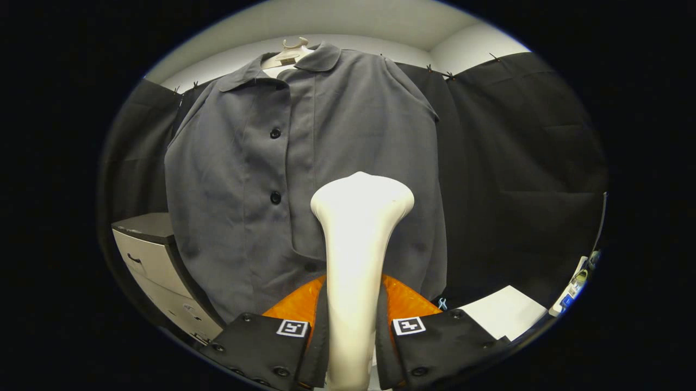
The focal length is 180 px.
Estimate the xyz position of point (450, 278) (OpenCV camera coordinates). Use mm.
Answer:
(717, 635, 1040)

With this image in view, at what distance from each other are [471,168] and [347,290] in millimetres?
1145

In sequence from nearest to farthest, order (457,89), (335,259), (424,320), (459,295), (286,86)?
(424,320) → (335,259) → (286,86) → (457,89) → (459,295)

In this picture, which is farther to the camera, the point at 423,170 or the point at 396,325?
the point at 423,170

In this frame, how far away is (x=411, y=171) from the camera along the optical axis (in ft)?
0.682

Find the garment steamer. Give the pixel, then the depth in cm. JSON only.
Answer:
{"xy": [356, 256], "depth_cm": 11.9}

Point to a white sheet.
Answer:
(503,312)

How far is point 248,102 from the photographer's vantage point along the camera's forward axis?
19.9 centimetres

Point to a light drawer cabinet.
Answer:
[149, 256]

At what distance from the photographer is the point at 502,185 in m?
0.746

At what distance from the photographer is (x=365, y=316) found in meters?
0.093

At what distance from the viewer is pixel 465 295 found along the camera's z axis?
989mm

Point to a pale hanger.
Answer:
(289, 53)

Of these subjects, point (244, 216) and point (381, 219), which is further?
point (244, 216)

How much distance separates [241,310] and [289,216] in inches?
8.10

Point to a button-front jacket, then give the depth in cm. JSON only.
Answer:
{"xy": [304, 179], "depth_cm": 21.7}

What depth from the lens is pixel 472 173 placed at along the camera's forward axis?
2.985 feet

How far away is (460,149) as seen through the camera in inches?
36.41

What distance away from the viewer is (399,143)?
21.1 cm

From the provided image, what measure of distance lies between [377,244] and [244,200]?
187mm

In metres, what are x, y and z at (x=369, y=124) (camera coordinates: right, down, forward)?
(0.024, -0.123, 0.220)

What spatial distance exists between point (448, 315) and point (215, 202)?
0.963ft
